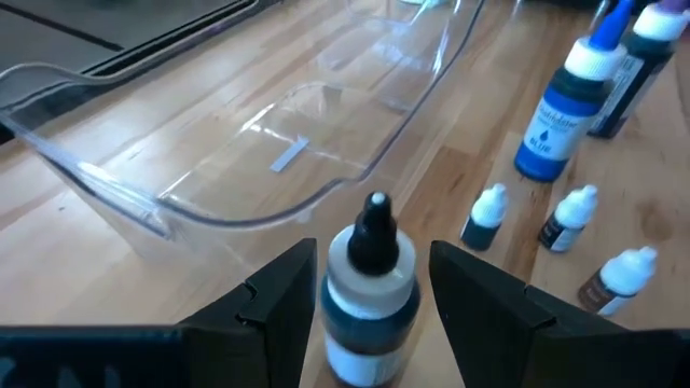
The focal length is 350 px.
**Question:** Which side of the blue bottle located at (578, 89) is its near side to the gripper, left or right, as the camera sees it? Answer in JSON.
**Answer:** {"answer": "left"}

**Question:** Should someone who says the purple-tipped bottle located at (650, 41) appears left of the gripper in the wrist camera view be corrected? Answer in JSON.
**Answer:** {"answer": "yes"}

